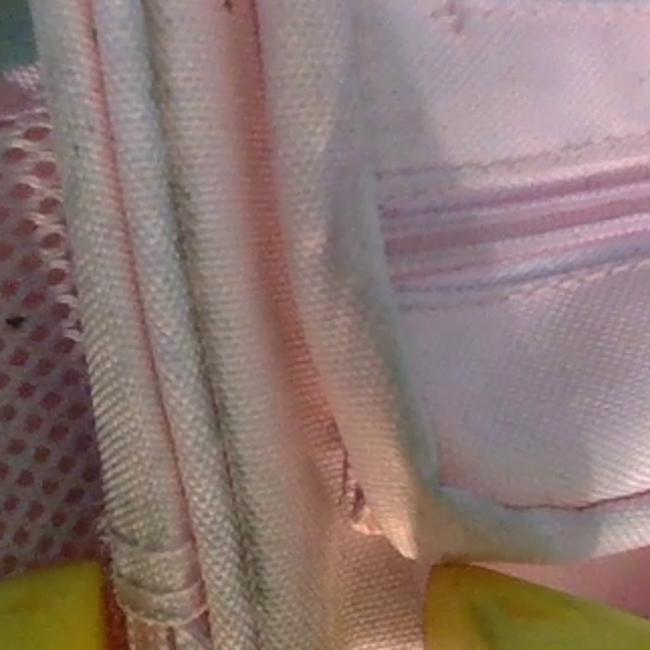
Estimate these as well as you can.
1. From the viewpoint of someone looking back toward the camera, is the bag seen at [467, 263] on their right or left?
left
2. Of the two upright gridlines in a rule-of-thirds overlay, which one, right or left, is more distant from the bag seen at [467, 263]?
left
